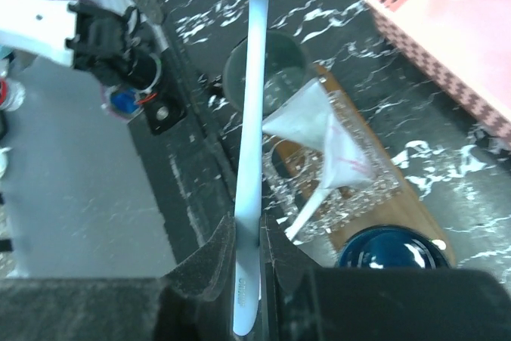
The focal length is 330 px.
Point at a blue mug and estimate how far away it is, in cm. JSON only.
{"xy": [384, 246], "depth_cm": 27.3}
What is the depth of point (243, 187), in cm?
13.8
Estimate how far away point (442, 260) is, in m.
0.241
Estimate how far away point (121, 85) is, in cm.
47.4
